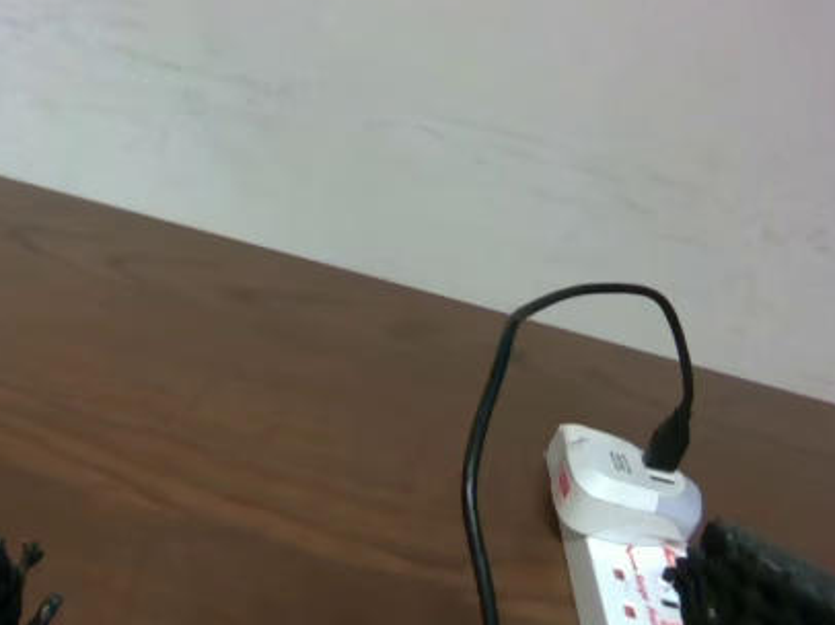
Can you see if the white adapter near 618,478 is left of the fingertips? No.
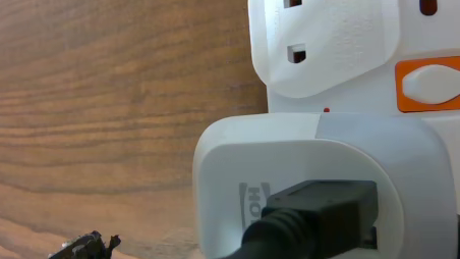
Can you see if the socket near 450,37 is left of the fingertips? No.
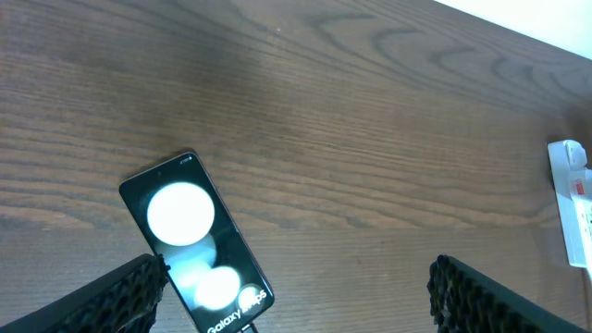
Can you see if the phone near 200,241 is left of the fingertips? Yes.
